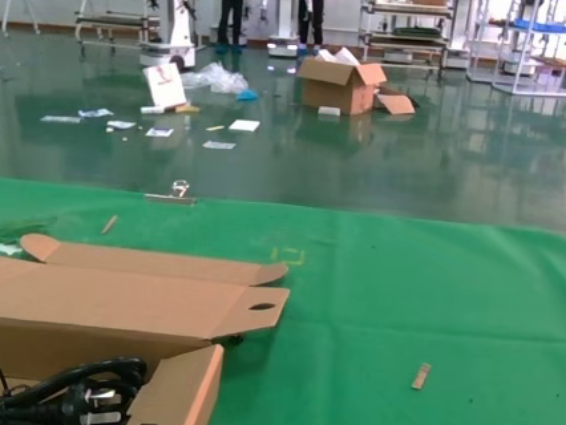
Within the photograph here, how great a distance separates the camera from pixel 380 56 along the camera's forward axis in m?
5.62

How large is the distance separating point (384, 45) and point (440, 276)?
5.19 meters

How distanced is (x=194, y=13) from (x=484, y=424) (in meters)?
5.76

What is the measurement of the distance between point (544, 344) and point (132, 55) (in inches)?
220.03

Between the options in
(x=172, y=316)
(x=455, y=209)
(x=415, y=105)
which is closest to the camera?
(x=172, y=316)

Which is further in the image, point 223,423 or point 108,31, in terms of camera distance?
point 108,31

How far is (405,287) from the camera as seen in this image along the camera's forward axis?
570 millimetres

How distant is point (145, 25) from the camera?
16.815 feet

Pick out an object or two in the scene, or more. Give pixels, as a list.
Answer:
- cord [33,405]

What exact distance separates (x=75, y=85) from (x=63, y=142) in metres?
1.36

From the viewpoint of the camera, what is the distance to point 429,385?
434mm

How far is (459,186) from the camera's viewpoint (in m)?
2.89

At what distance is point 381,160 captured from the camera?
3234 mm

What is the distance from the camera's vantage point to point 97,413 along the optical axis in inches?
14.05

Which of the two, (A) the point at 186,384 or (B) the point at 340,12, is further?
(B) the point at 340,12

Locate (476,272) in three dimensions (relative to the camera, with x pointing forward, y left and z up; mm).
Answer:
(600, -228, -71)

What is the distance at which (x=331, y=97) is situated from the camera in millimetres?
4110

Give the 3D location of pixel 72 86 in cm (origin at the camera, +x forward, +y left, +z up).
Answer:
(432.5, 170.1, 101.9)
